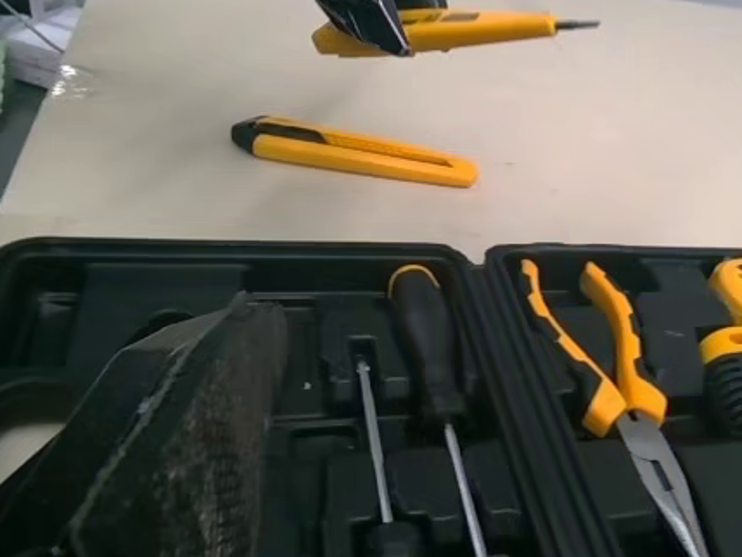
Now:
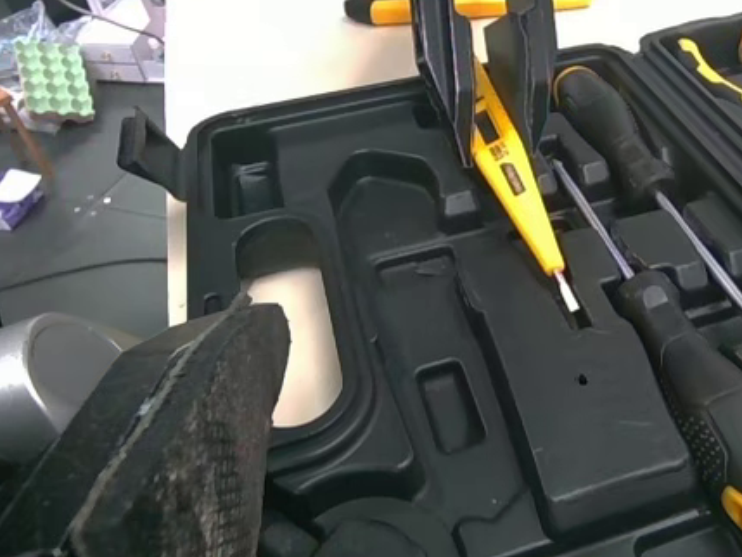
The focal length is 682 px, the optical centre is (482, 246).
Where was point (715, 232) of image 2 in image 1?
[483, 485]
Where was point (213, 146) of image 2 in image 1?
[14, 272]
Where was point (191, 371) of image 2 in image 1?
on the gripper
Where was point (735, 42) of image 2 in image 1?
[577, 271]
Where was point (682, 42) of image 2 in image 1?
[524, 263]
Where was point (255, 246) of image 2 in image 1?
[13, 402]
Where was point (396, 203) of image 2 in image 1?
hidden
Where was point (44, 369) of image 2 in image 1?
out of view
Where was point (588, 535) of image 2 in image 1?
out of view
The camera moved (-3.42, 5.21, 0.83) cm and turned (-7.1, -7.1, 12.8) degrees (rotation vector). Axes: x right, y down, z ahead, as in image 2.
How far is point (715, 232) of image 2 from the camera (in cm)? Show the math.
Same point in image 1: (483, 485)
Lens distortion: small
Without the rotation = (483, 485) rotated by (7.1, 7.1, -12.8) degrees = (609, 381)
Parallax in y = 381 - 232 = 149 px
Pixels from centre = 381 - 246 = 135 px
Depth = (focal length * move down - pixels from centre * move ahead) / parallax = (682 * 5.21 - 135 * 0.83) / 149 = (3553.22 - 112.05) / 149 = 3441.17 / 149 = 23.1 cm
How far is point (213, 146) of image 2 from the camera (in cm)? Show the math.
Same point in image 1: (14, 272)
Lens distortion: small
Without the rotation = (14, 272) rotated by (7.1, 7.1, -12.8) degrees = (137, 276)
Parallax in y = 276 - 146 = 130 px
Pixels from centre = 276 - 246 = 30 px
Depth = (focal length * move down - pixels from centre * move ahead) / parallax = (682 * 5.21 - 30 * 0.83) / 130 = (3553.22 - 24.9) / 130 = 3528.32 / 130 = 27.1 cm
